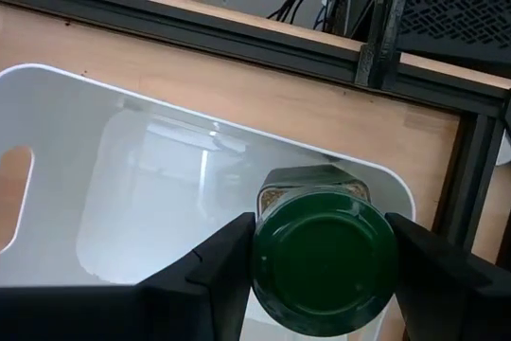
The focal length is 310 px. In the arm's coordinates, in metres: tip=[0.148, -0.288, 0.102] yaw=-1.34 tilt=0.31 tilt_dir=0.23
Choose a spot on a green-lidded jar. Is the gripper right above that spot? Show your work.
Green-lidded jar: pixel (325, 250)
Spot straight below the gripper: (321, 223)
Error right in the picture ≈ -0.002 m
Error up in the picture ≈ -0.001 m
Picture right, in the arm's axes = (cos(yaw), sin(yaw)) = (cos(-1.34), sin(-1.34)) = (0.229, -0.973)
Picture up, in the arm's axes = (-sin(yaw), cos(yaw)) = (0.973, 0.229)
Move = error right × picture right + error up × picture up = -0.002 × (0.229, -0.973) + (-0.001) × (0.973, 0.229) = (-0.001, 0.002) m
New position = tip + move = (0.148, -0.288) + (-0.001, 0.002) = (0.147, -0.286) m
Distance to move = √((-0.001)² + 0.002²) = 0.002 m
Lined up (within 0.02 m)? 0.002 < 0.02, so yes
